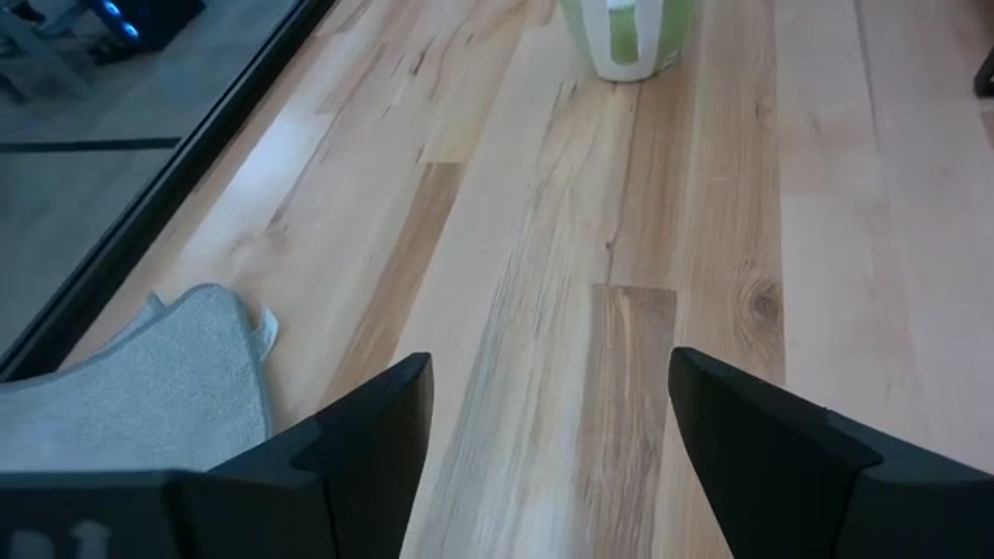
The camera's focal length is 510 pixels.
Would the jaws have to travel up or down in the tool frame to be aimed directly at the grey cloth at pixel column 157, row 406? down
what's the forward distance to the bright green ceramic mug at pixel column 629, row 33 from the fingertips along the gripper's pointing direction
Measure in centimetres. 20.8 centimetres
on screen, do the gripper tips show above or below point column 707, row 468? above
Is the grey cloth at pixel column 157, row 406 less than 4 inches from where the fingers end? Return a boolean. false
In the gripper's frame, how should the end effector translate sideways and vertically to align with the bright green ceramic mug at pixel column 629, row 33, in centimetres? right by 5.9 centimetres, up by 9.1 centimetres
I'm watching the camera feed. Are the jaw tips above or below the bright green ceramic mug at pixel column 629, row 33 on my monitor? below
